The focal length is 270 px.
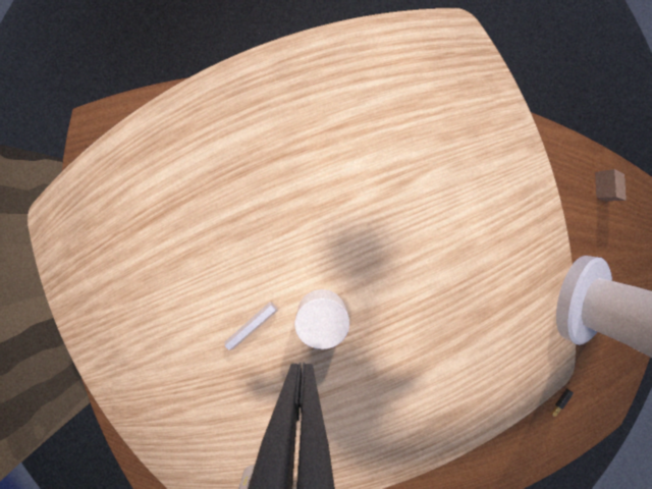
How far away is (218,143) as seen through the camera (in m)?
0.166

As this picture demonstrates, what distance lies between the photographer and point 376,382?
183mm

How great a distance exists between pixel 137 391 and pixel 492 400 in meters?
0.331

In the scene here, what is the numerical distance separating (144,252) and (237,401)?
0.137 meters

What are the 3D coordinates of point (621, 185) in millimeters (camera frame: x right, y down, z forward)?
(308, -61, 151)

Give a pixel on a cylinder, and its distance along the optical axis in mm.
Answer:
(322, 319), 153 mm

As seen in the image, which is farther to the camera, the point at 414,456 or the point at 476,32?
the point at 414,456

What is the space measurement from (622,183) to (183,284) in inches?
16.68

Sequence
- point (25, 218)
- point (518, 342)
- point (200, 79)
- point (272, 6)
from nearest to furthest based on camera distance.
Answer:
point (200, 79)
point (518, 342)
point (25, 218)
point (272, 6)

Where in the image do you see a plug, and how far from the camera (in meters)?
(562, 401), 0.188 meters

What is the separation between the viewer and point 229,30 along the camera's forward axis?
852 millimetres

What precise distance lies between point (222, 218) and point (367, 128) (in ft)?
0.376

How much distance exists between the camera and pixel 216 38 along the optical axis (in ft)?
2.798

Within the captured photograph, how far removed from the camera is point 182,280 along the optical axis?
172mm

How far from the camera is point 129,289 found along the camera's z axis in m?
0.171

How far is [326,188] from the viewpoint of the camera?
0.171m

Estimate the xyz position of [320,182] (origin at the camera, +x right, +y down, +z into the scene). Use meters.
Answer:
(-0.004, -0.040, 0.171)

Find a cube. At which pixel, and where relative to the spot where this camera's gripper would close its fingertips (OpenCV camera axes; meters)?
(610, 185), offset (0.301, -0.125, 0.030)

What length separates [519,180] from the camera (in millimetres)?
175

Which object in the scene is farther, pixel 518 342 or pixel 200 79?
pixel 518 342
